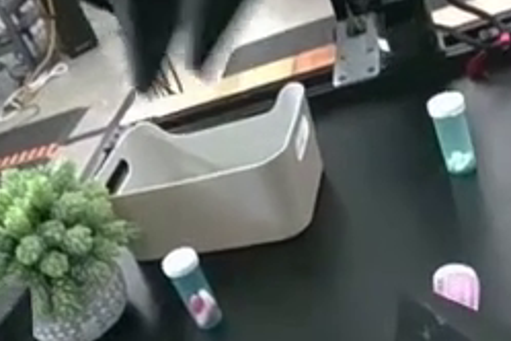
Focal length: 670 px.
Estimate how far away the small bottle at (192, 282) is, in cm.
52.3
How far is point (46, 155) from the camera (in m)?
3.256
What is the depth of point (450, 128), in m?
0.511
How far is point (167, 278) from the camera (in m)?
0.583
